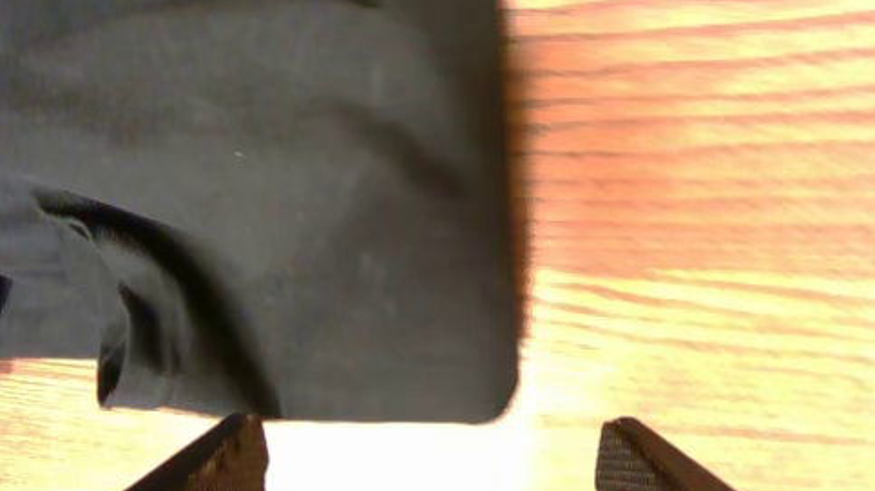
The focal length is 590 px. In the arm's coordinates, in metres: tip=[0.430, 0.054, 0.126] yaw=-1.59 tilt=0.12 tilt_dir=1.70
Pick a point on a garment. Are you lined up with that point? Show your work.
Garment: pixel (183, 171)
Going straight down, the gripper lands at: (475, 168)
Error right in the picture ≈ -0.116 m
Error up in the picture ≈ -0.007 m
Picture right, in the arm's axes = (cos(yaw), sin(yaw)) = (cos(-1.59), sin(-1.59)) = (-0.019, -1.000)
Picture up, in the arm's axes = (-sin(yaw), cos(yaw)) = (1.000, -0.019)
Move = error right × picture right + error up × picture up = -0.116 × (-0.019, -1.000) + (-0.007) × (1.000, -0.019) = (-0.005, 0.116) m
Target = tip + move = (0.430, 0.054) + (-0.005, 0.116) = (0.425, 0.170) m
Distance to move = √((-0.005)² + 0.116²) = 0.116 m
Lined up (within 0.02 m)? 0.116 ≥ 0.02, so no
